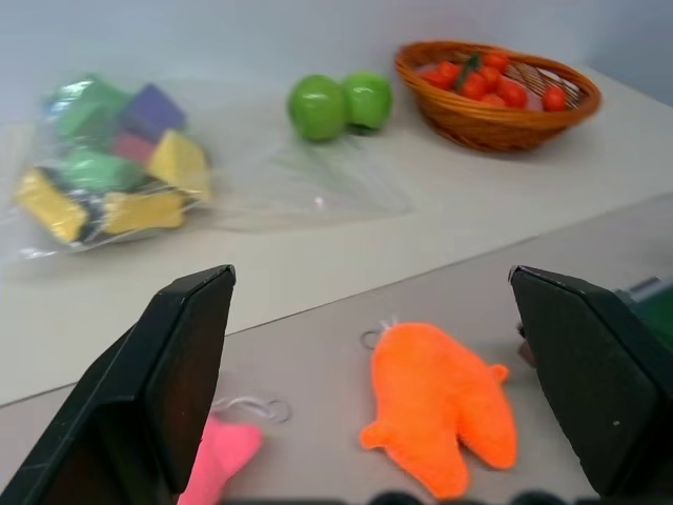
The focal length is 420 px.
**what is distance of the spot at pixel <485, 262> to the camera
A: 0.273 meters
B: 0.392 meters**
B: 0.392 meters

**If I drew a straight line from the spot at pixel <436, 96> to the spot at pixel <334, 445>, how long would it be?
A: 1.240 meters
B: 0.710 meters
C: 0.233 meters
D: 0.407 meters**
D: 0.407 meters

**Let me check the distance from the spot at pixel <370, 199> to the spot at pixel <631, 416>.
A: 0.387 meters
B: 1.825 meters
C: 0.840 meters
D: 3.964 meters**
A: 0.387 meters

